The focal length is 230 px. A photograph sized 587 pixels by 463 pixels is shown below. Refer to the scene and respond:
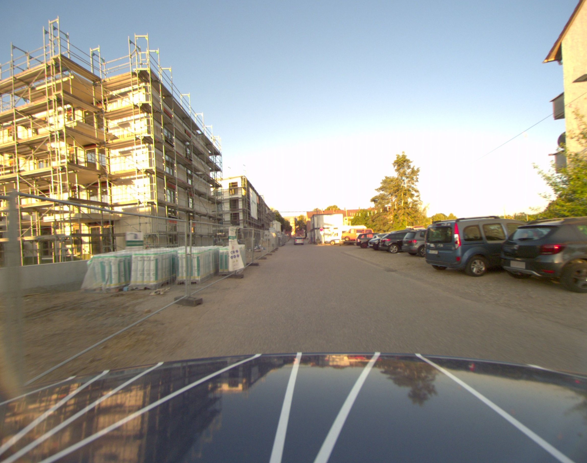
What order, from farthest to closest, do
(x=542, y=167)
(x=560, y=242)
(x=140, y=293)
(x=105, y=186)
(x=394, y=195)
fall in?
(x=394, y=195)
(x=105, y=186)
(x=542, y=167)
(x=140, y=293)
(x=560, y=242)

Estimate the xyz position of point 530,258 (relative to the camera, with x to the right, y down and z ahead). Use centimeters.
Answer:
(565, 65, 530)

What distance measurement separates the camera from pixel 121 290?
7.09 metres

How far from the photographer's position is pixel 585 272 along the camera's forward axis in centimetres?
460

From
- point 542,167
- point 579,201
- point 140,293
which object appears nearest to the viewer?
point 140,293

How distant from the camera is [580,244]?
4.76m

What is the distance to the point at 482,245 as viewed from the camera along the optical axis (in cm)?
685

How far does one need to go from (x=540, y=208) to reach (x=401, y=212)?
4762cm

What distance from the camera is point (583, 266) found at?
488 centimetres

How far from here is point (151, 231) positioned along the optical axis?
622 inches

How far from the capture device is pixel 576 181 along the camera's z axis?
7.81m

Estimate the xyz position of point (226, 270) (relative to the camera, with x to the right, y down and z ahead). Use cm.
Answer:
(-267, 156, 931)

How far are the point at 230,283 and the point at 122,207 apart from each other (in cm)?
1189

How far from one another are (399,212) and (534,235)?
53.2m

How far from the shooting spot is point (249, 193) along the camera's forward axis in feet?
161

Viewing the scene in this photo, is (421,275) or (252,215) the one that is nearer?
(421,275)

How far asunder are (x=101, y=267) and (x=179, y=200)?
46.0 ft

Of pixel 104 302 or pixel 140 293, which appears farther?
pixel 140 293

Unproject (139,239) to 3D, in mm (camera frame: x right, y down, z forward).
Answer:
(-10460, 533, 16099)

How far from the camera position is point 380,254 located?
16176 mm

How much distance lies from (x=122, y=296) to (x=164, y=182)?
10319 millimetres

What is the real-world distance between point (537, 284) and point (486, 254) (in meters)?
1.30

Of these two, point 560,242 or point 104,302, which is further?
point 104,302
